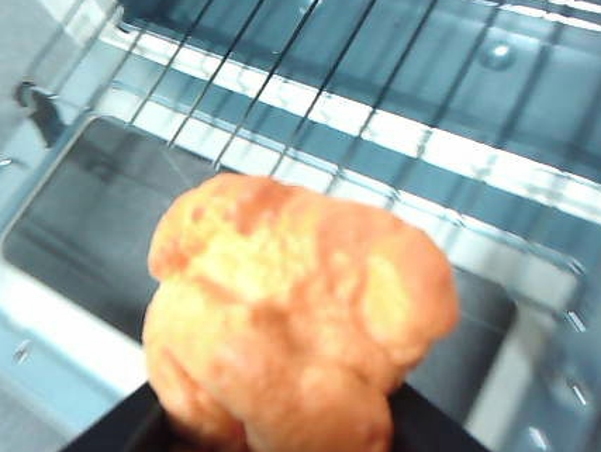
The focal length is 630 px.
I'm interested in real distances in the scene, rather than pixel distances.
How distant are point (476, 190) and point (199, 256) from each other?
180 millimetres

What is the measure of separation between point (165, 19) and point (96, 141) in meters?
0.081

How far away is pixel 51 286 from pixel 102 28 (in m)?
0.136

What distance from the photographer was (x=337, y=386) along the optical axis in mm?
91

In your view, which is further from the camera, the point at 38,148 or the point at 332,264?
the point at 38,148

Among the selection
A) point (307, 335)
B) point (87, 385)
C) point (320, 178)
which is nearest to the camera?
point (307, 335)

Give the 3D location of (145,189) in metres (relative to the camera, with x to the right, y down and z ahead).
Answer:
(-0.084, -0.020, 0.342)

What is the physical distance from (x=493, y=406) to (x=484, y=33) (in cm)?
17.5

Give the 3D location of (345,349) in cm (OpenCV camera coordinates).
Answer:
(0.7, 1.8, 9.4)

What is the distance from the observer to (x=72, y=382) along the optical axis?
0.848 feet

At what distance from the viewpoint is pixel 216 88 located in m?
0.308

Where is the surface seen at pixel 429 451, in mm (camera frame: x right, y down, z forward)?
(17, 31, 87)

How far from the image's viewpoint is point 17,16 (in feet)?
1.392

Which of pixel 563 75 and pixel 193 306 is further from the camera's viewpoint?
pixel 563 75

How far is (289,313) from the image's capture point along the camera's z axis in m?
0.095

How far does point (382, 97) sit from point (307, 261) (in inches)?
8.88

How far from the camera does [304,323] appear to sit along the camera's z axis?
95 millimetres

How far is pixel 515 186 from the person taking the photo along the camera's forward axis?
248 mm

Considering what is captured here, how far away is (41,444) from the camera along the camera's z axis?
0.969 feet

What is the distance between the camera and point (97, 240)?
1.101 feet

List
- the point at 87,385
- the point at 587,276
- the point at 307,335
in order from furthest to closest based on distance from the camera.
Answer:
the point at 87,385, the point at 587,276, the point at 307,335

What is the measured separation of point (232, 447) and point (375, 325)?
0.091 feet

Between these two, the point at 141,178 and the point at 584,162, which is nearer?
the point at 584,162
